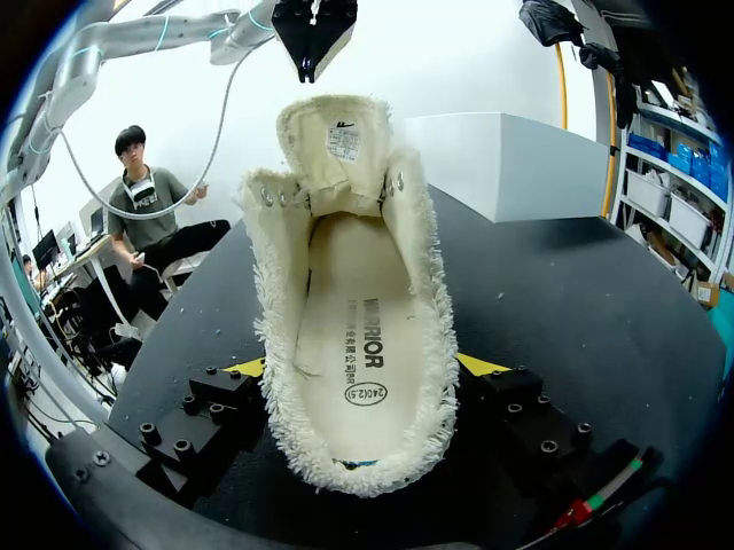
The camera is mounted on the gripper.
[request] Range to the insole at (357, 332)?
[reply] 115 millimeters
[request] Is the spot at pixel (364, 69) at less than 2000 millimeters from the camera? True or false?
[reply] true
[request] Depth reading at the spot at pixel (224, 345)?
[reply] 145 millimeters
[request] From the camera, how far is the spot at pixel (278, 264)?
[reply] 99 millimeters
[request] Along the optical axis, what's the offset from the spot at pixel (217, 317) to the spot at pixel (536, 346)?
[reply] -50 millimeters
